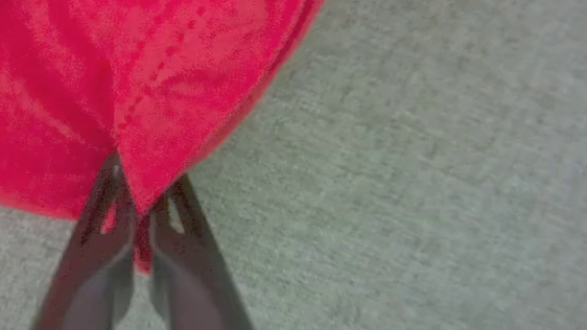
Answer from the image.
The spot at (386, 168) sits 111 mm from the camera.
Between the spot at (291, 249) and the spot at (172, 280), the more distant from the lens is the spot at (291, 249).
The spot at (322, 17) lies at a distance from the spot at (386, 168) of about 33 mm.
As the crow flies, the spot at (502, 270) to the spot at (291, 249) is 46 mm.
